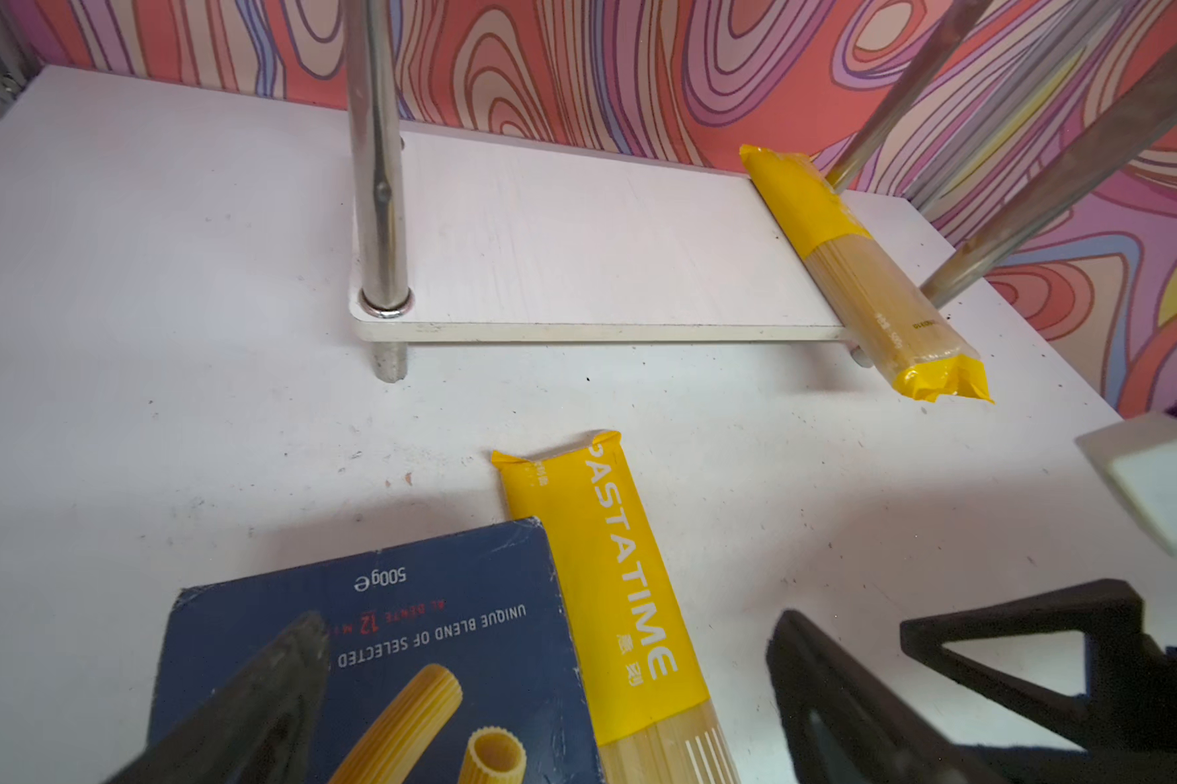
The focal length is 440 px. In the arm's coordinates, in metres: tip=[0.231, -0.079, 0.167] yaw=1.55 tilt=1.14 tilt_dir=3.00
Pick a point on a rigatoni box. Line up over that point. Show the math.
Rigatoni box: at (387, 653)
Going straight down, the gripper lands at: (481, 693)
Gap right in the image ≈ -0.034 m
Gap up in the image ≈ 0.011 m
Image right, in the arm's axes = (cos(yaw), sin(yaw)) = (cos(1.55), sin(1.55)) = (0.021, 1.000)
Image up, in the arm's axes = (-sin(yaw), cos(yaw)) = (-1.000, 0.021)
Move = gap right × image right + gap up × image up = -0.034 × (0.021, 1.000) + 0.011 × (-1.000, 0.021) = (-0.012, -0.034) m
Target = tip + move = (0.231, -0.079) + (-0.012, -0.034) = (0.219, -0.113) m
Distance to move = √((-0.012)² + (-0.034)²) = 0.036 m
Lined up to begin with (within 0.02 m)? 0.036 ≥ 0.02, so no
